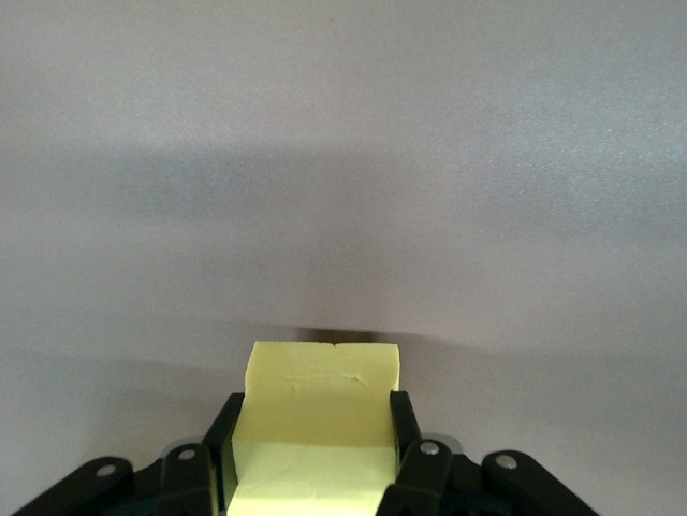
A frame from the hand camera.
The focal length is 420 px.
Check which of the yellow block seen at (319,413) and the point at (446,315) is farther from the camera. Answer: The point at (446,315) sits farther back.
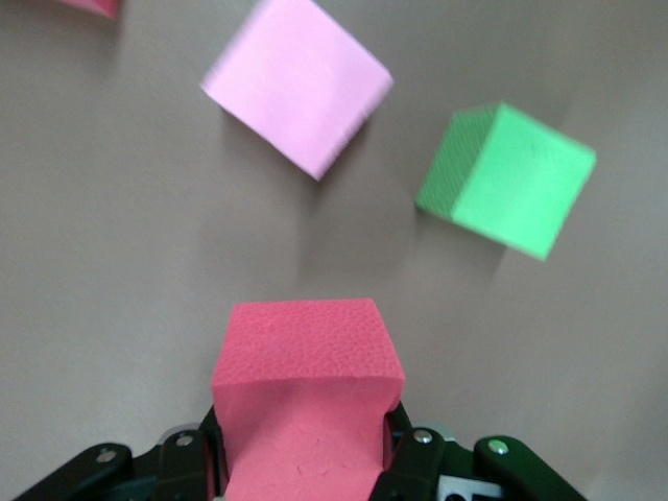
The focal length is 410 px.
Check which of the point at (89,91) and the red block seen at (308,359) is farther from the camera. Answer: The point at (89,91) sits farther back.
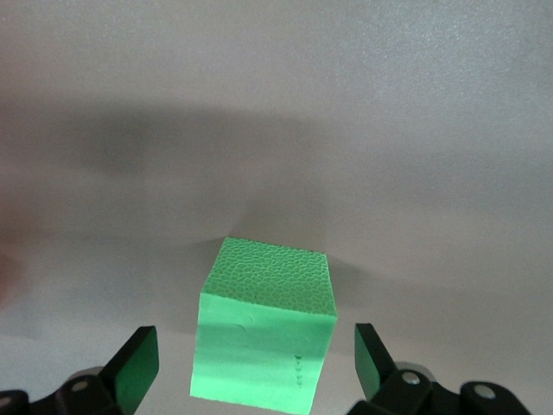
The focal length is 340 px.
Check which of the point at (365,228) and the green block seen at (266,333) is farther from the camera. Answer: The point at (365,228) sits farther back.
